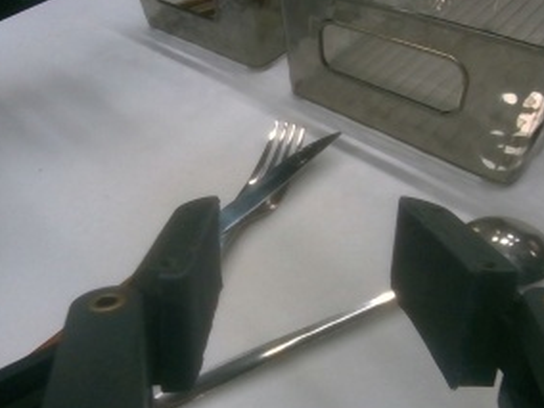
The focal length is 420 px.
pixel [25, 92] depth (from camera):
333 millimeters.
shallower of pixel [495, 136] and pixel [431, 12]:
Pixel [495, 136].
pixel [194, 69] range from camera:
320 millimeters.
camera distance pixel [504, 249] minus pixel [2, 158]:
-97 millimeters.
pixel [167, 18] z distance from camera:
346 millimeters.
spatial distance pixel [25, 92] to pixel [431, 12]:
330 millimeters.
